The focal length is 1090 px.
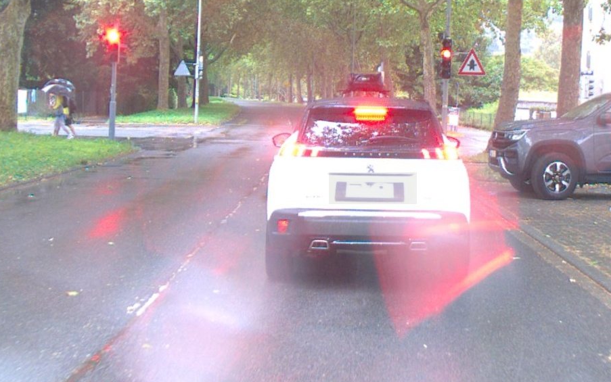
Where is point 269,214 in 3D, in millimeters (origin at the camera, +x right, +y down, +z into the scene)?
(-287, 183, 9054)

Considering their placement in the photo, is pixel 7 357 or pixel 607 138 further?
pixel 607 138

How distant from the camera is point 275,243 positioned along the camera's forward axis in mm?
9007

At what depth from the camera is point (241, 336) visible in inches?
287

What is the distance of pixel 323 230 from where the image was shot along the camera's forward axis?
8.92 meters

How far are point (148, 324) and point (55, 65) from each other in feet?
215

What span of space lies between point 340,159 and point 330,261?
0.79 m

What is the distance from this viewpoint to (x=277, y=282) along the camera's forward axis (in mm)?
9040

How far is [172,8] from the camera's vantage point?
225 ft

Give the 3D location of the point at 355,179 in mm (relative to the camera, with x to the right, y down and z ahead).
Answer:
(411, -91, 8912)

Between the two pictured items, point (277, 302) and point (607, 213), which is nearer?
point (277, 302)

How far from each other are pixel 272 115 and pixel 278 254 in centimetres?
109

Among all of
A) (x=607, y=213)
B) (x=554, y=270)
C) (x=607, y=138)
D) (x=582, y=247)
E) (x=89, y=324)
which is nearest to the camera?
(x=89, y=324)

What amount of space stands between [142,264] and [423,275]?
2.80m

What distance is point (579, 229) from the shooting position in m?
13.5

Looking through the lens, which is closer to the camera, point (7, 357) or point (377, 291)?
point (7, 357)

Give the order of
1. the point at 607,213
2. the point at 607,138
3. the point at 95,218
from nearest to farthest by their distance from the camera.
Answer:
the point at 95,218, the point at 607,213, the point at 607,138

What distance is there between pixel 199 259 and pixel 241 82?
2.36 metres

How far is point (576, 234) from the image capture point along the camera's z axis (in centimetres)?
1298

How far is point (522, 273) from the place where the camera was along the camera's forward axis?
359 inches

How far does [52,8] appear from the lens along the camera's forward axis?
2769 inches

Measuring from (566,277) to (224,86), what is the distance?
3.44 m

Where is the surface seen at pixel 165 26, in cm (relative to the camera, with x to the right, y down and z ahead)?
(-817, -922, 6433)
